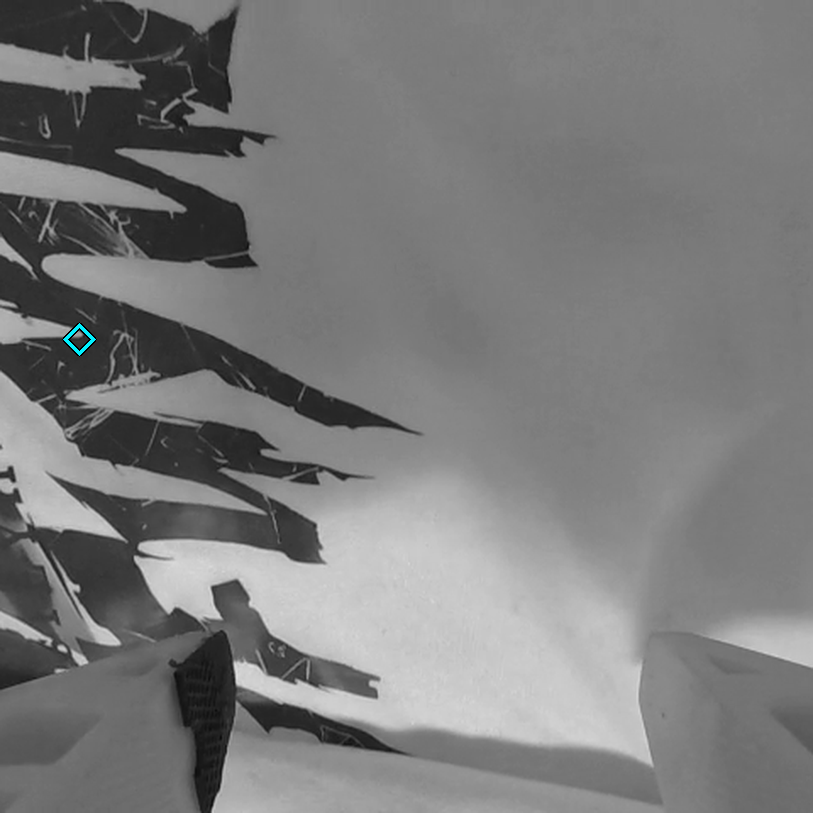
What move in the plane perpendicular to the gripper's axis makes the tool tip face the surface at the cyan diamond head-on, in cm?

Translate 6.0 cm left and 3.5 cm up.

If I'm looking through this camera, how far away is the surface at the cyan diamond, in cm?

Roughly 11.1 cm from the viewpoint.

